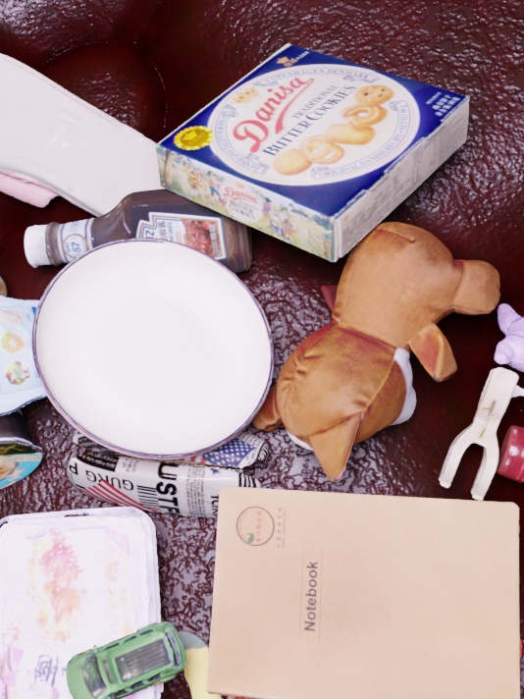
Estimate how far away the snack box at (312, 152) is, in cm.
72.5
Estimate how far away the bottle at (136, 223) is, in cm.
77.9
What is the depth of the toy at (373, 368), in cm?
70.0
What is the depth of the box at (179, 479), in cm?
73.7
